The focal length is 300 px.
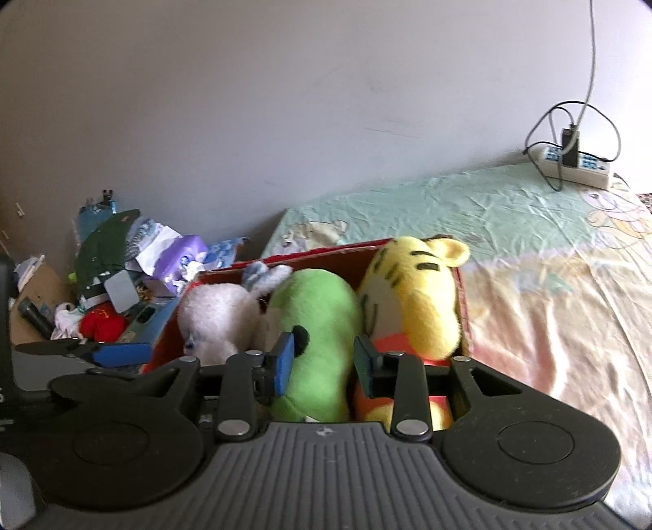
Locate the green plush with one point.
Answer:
(314,326)

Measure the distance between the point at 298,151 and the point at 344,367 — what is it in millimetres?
538

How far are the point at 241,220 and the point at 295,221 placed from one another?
0.662 ft

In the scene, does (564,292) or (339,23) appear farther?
(339,23)

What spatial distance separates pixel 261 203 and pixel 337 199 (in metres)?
0.196

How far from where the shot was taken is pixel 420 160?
594mm

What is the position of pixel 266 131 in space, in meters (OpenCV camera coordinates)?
(-0.130, -0.294, 0.609)

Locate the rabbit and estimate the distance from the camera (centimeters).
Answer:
(216,318), 23.8 centimeters

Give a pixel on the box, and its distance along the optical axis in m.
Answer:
(326, 251), 0.296 m

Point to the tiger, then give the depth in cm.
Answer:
(412,302), 17.4 cm

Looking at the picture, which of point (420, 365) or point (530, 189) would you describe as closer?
point (420, 365)

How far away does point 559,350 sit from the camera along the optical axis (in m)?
0.245

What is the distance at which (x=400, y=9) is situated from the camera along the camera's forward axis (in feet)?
1.295

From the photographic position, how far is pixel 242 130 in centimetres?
61.5

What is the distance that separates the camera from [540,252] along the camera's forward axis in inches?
13.84

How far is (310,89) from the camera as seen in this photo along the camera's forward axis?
1.758ft

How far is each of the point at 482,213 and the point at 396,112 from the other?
261mm

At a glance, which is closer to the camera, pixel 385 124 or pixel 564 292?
pixel 564 292

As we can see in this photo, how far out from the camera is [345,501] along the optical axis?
0.126 feet

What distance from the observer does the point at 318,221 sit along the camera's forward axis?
2.033 ft

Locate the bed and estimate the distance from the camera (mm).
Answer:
[530,253], 359 mm

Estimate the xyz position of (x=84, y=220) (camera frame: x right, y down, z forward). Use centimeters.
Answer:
(-84.5, -16.1, 81.0)

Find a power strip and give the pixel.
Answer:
(588, 176)
